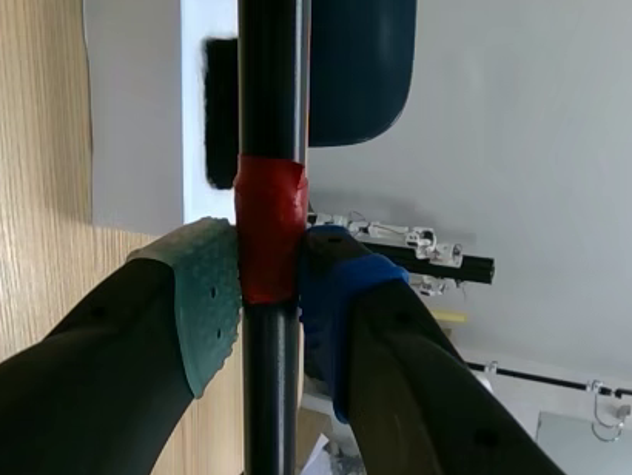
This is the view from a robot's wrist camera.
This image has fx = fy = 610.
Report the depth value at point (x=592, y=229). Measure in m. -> 1.755 m
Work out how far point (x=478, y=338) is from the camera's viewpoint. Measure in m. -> 2.128 m
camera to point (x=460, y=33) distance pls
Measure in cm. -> 164.7 cm
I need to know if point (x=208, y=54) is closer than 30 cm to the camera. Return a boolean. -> false
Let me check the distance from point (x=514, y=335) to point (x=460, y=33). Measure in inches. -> 40.4 in
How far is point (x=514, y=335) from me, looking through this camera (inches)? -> 81.0 in
